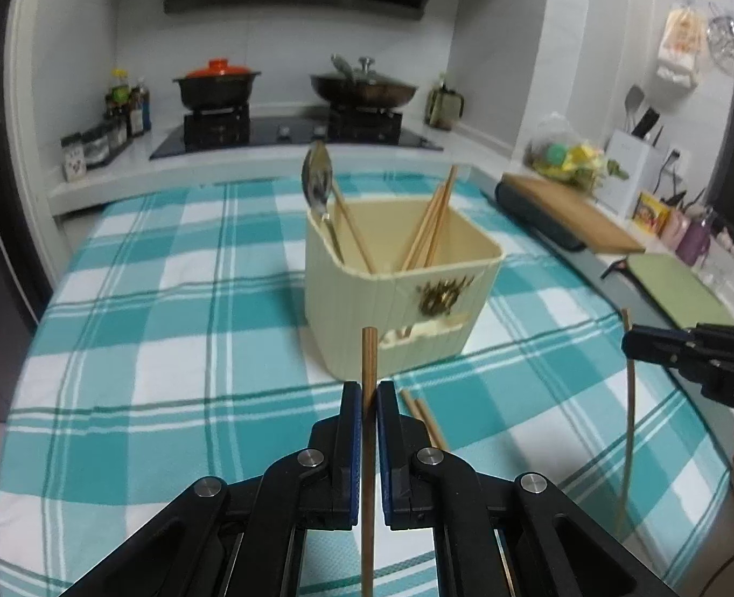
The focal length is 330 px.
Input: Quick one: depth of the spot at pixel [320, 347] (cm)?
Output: Approx. 31.9 cm
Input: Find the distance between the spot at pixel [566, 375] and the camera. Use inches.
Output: Approx. 13.4 in
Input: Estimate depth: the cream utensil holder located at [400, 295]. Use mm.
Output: Approx. 247 mm
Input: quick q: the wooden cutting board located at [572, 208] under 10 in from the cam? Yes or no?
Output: No
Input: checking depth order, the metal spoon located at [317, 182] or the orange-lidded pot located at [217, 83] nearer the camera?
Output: The metal spoon
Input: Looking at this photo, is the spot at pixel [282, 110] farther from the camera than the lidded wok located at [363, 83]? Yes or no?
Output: Yes
